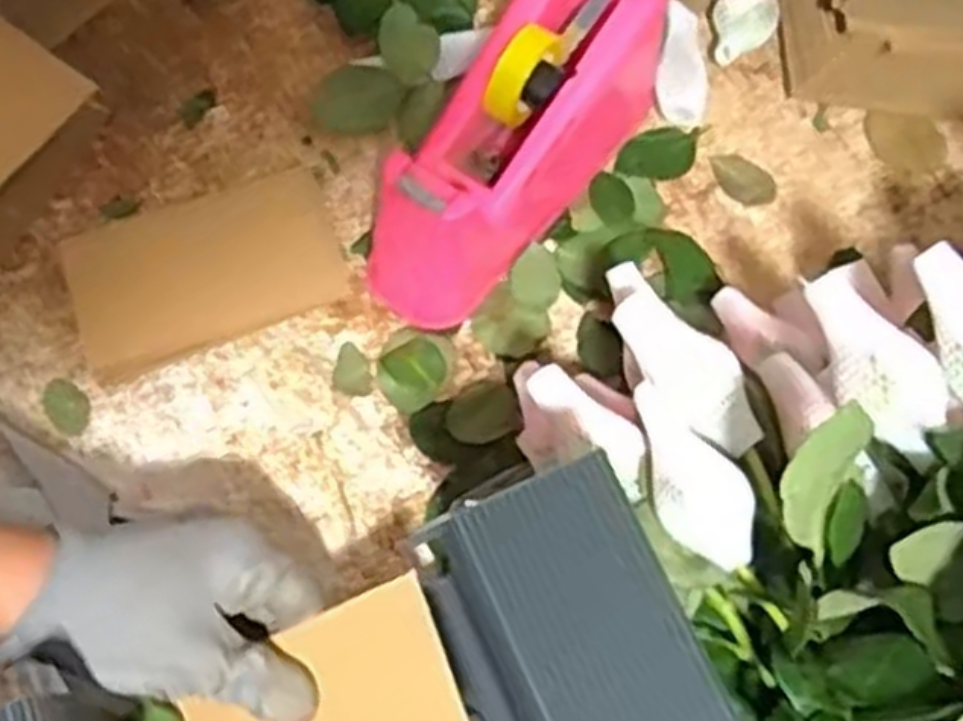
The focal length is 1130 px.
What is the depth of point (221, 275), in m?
0.614
